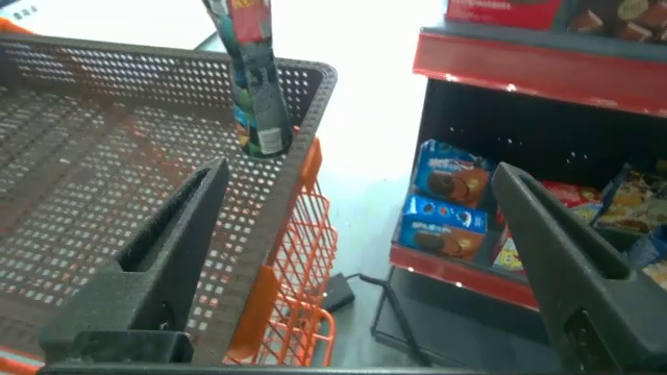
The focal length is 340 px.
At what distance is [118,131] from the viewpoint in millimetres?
461

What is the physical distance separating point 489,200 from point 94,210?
68.5 cm

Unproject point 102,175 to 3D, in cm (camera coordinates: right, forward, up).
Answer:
(-28.3, 41.4, 2.0)

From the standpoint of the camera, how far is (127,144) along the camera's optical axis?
447mm

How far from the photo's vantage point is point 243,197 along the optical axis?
390 mm

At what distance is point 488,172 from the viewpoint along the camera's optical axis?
67.1cm

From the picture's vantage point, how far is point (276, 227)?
272 millimetres

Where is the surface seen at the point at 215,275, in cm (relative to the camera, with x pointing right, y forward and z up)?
(-11.8, 34.2, -8.4)

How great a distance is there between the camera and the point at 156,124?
46.9cm

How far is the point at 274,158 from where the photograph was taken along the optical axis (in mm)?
408

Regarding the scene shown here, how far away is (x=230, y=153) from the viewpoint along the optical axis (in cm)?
43.0

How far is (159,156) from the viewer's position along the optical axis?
0.43m

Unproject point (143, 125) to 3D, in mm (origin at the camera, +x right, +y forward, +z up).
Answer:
(-262, 468, 92)
